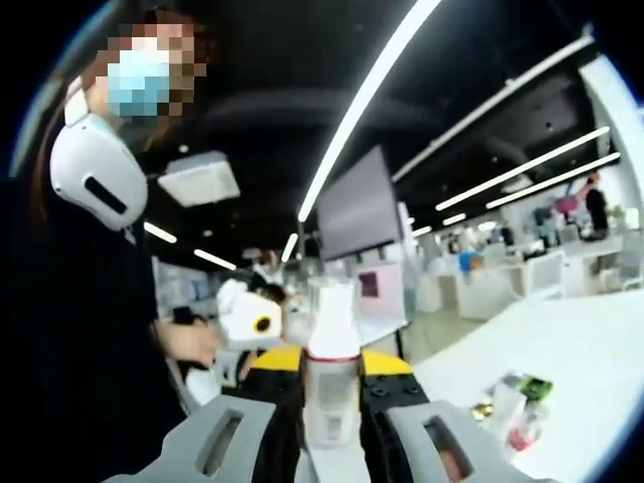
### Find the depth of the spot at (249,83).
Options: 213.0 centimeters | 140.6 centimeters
140.6 centimeters

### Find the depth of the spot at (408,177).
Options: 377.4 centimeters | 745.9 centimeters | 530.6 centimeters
377.4 centimeters

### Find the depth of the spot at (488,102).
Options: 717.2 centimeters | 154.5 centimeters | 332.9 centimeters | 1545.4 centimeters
154.5 centimeters

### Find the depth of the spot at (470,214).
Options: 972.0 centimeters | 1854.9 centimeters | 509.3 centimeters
509.3 centimeters

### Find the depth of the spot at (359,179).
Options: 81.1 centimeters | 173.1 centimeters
81.1 centimeters

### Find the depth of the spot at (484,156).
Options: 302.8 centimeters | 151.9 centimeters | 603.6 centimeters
302.8 centimeters

